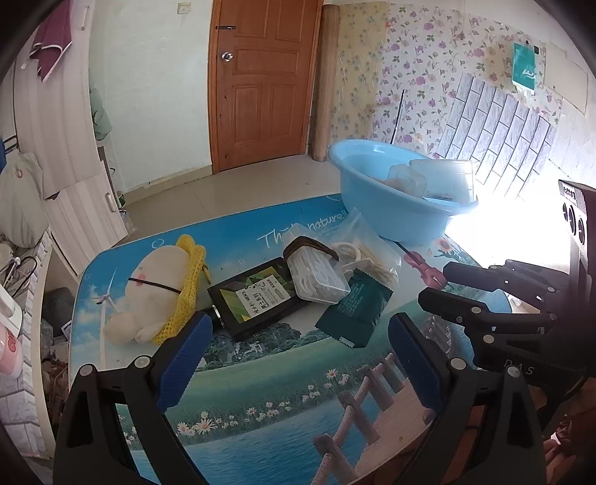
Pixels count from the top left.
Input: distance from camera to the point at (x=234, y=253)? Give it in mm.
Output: It's about 274 millimetres away.
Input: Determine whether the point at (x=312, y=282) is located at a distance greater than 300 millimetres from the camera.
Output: no
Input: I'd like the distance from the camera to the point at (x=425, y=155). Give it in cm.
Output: It's roughly 120.8 centimetres from the lens.
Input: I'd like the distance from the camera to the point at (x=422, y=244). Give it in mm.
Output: I'd estimate 320 millimetres.
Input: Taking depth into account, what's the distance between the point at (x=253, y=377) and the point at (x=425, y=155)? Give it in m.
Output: Straight line: 1.515 metres.
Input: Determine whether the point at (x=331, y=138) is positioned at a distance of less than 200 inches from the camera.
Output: yes
